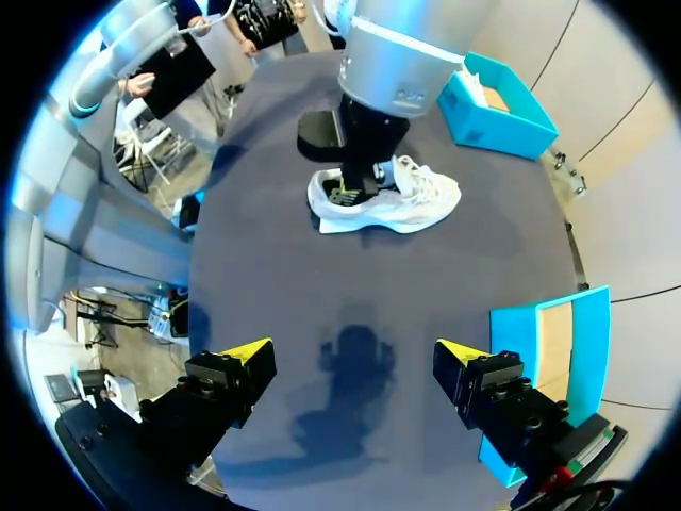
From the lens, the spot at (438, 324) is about 15.1 inches away.
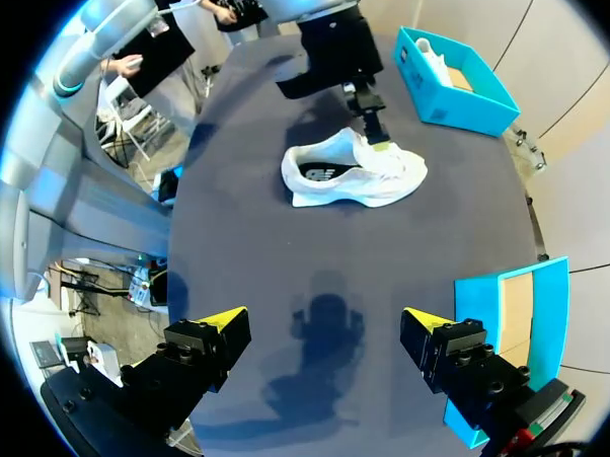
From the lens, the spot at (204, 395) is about 13.7 inches away.
